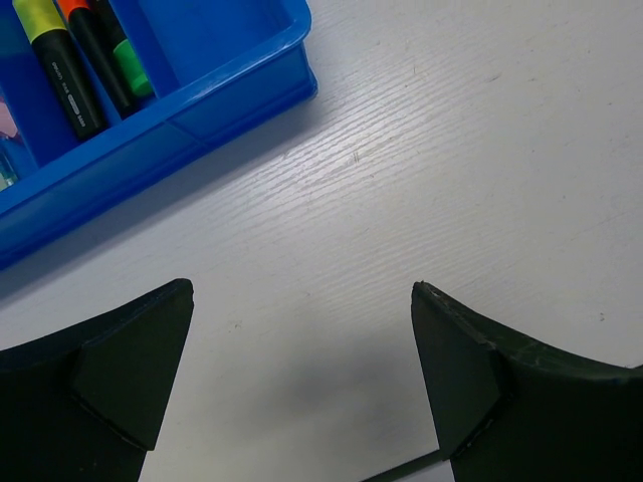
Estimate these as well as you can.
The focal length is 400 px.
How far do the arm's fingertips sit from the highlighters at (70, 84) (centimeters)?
23.6 centimetres.
